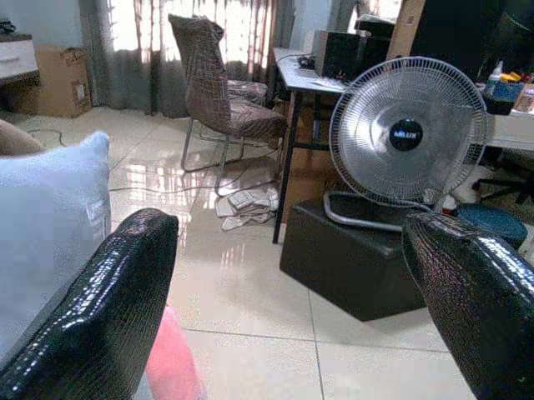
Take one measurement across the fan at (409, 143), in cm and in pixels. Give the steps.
Physical size ~ 44.0 cm
Opposite edges: (330, 135), (482, 152)
Size in pixels = sqrt((482 - 330)**2 + (152 - 135)**2) = 153 px
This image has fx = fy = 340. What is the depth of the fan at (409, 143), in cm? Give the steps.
Distance from the camera = focal length * physical size / size in pixels = 340 * 44.0 / 153 = 97.8 cm
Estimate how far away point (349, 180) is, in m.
1.08
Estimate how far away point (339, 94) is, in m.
1.13
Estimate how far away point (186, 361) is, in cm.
73.0
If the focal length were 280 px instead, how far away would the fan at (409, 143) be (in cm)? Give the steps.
Distance from the camera = focal length * physical size / size in pixels = 280 * 44.0 / 153 = 80.5 cm
